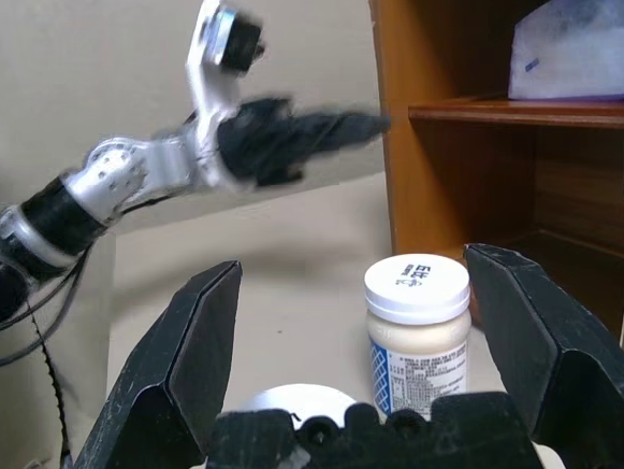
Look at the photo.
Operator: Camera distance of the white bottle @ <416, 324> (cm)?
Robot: 20.7 centimetres
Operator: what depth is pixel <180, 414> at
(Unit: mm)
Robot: 70 millimetres
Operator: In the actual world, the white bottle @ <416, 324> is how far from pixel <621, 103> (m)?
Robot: 0.151 metres
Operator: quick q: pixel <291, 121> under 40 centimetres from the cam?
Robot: Yes
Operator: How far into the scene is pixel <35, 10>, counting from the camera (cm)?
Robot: 71.6 centimetres
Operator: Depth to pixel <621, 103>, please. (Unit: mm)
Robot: 215 millimetres
